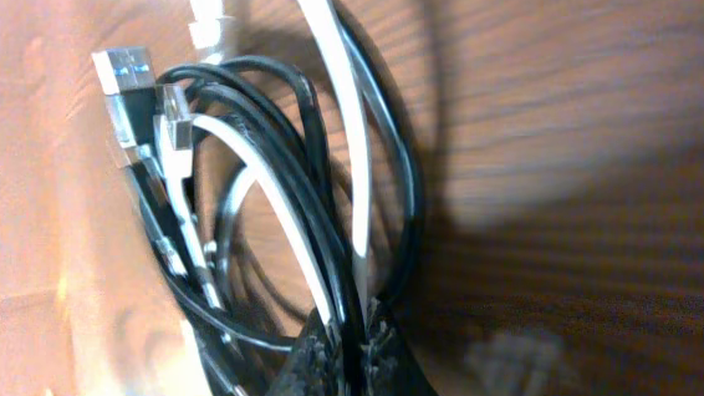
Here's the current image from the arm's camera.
[INFO] the spot at pixel 370,275 depth (from camera): 97mm
[INFO] more distant: the spot at pixel 197,269 or the spot at pixel 518,297: the spot at pixel 197,269
[INFO] the spot at pixel 246,310 range from camera: 151mm
[INFO] the spot at pixel 550,85 camera distance: 65mm
